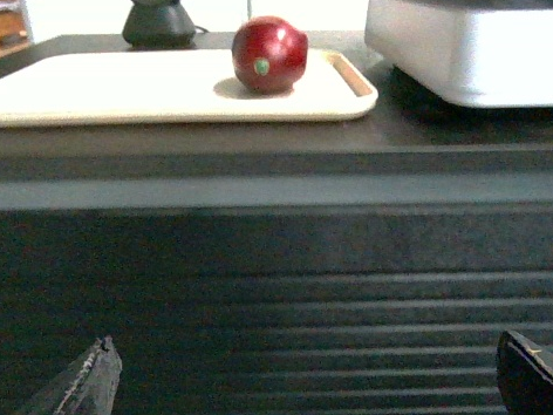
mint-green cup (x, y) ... Not visible
offset to the dark red mango at (268, 55), gripper frame ... Left 2 mm, up 13 mm, forward 303 mm
